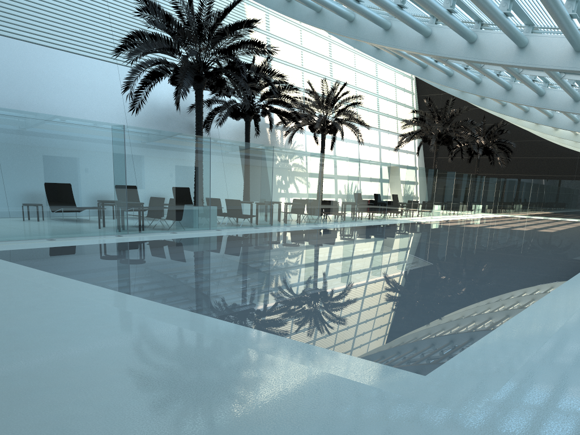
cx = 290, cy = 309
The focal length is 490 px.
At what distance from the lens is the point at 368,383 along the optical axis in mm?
3657

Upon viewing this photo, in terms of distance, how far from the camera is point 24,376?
11.4 ft

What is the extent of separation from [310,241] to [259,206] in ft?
11.9

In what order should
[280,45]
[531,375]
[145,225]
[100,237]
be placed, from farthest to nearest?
1. [280,45]
2. [145,225]
3. [100,237]
4. [531,375]

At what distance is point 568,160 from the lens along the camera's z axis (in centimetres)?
3532

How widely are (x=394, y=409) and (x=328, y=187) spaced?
1703 cm

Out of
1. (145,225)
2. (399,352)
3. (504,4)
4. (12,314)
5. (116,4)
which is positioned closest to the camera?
(399,352)

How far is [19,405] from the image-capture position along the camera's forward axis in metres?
3.02

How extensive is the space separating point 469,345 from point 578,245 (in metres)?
13.3

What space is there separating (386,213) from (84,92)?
44.9 feet

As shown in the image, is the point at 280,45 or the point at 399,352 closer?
the point at 399,352

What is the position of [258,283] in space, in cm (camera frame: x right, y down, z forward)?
(-47, -39, 734)

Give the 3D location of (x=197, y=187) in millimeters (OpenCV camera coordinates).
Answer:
(-2638, -3486, 14152)

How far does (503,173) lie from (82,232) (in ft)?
115

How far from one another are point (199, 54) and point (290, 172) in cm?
500

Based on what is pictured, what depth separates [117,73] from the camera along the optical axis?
19133 millimetres

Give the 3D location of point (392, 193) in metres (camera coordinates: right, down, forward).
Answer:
(4.93, -5.56, 23.66)

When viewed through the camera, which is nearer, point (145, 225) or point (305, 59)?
point (145, 225)

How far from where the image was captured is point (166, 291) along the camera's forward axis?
6.50m

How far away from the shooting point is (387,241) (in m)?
14.2

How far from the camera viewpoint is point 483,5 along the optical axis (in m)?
7.12

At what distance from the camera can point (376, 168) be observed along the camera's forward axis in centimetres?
2203

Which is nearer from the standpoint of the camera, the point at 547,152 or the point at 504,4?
the point at 504,4
